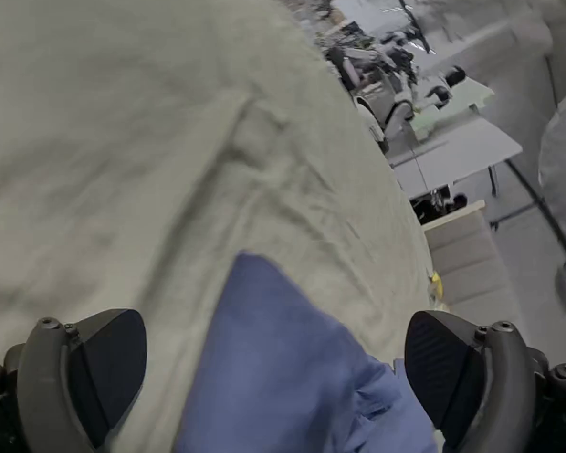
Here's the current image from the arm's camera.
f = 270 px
Q: Give me the depth of the surface at (457, 289). Roughly is fine.
A: 105 cm
Q: Say the depth of the surface at (192, 65). Roughly is fine.
A: 20 cm
Q: The surface at (378, 67) is how far from the camera? Roughly is fine.
A: 343 cm
Q: The surface at (65, 92) and the surface at (115, 107): distance? Roughly is fine.
A: 3 cm
